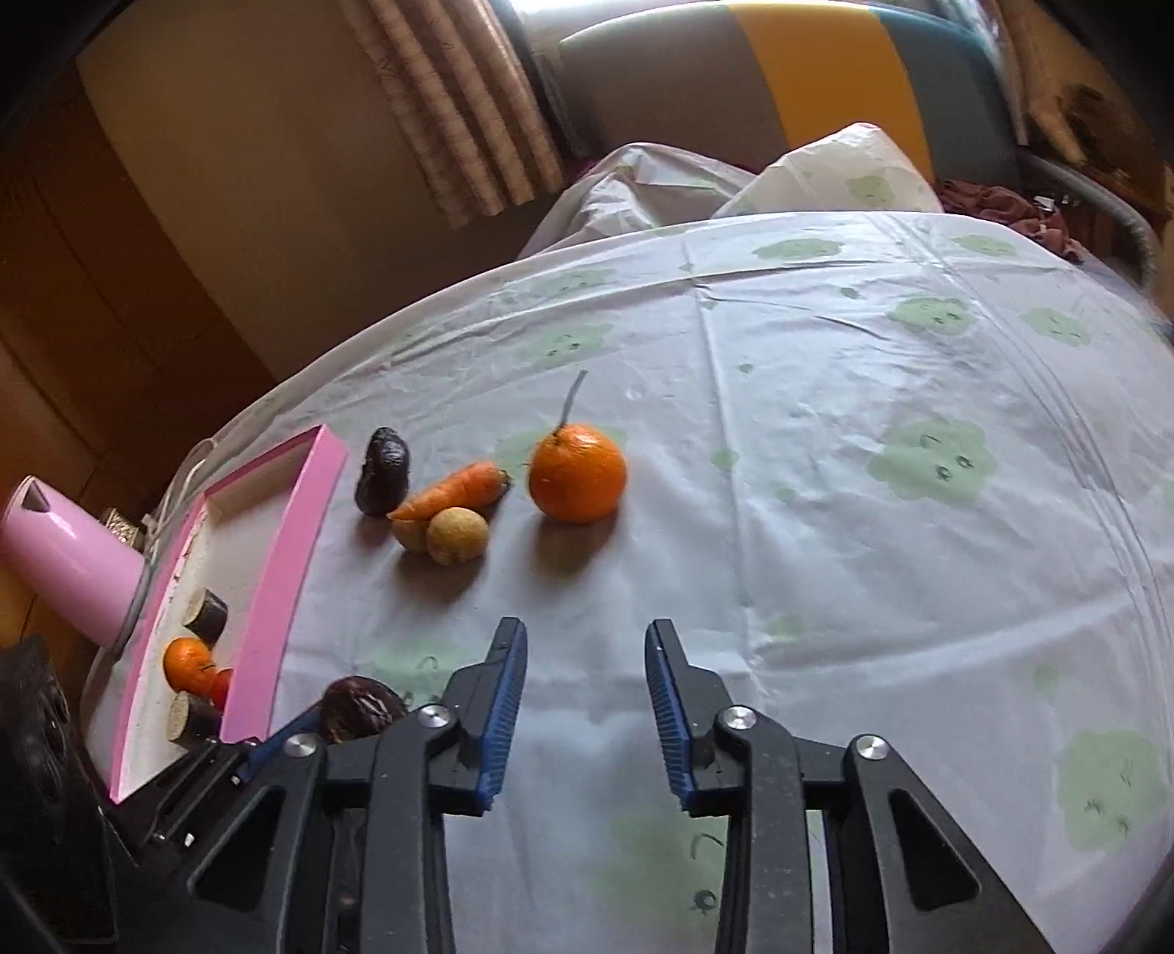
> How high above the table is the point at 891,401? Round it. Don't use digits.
zero centimetres
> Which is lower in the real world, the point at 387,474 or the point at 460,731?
the point at 387,474
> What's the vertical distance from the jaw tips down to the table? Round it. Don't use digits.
two centimetres
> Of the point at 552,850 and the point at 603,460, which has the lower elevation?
the point at 552,850
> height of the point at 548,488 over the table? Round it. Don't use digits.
two centimetres
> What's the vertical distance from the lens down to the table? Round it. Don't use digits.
fourteen centimetres
